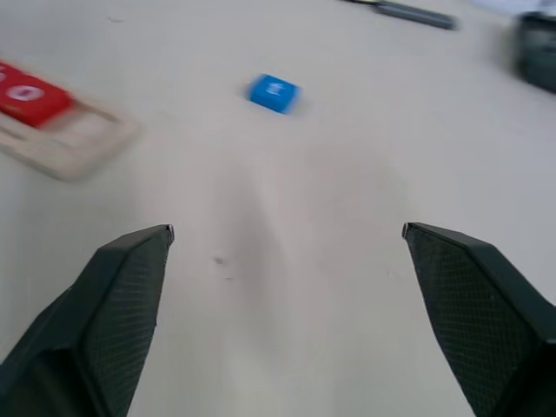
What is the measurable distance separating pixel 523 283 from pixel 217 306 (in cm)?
11.9

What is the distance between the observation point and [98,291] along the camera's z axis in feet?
0.203

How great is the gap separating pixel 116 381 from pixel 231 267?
103 millimetres

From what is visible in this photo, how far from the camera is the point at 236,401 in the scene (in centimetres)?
13.0

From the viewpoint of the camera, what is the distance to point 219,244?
0.581ft

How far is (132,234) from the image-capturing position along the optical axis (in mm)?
94

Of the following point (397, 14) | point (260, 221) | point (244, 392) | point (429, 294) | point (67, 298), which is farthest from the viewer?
point (397, 14)

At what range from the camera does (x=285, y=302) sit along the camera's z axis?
0.532 ft

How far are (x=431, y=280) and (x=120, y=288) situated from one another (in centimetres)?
7.4

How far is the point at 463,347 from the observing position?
7.3 cm

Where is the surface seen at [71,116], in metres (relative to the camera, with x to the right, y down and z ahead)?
(-0.127, -0.058, 0.214)

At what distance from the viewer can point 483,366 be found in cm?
6.7

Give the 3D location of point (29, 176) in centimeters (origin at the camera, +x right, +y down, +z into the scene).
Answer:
(-13.2, -1.7, 18.5)

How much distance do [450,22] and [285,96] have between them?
1.088ft

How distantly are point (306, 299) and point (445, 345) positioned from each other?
0.287 ft

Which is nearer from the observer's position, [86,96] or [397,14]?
[86,96]

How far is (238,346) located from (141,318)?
7.6cm

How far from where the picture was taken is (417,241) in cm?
9.9

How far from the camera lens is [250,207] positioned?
0.196 m

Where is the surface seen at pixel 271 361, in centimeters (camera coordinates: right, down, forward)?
(-0.1, 6.5, 14.3)

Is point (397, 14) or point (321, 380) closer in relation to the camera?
point (321, 380)

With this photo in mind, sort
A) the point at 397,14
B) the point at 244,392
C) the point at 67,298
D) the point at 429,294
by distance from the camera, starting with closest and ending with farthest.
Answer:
the point at 67,298 → the point at 429,294 → the point at 244,392 → the point at 397,14
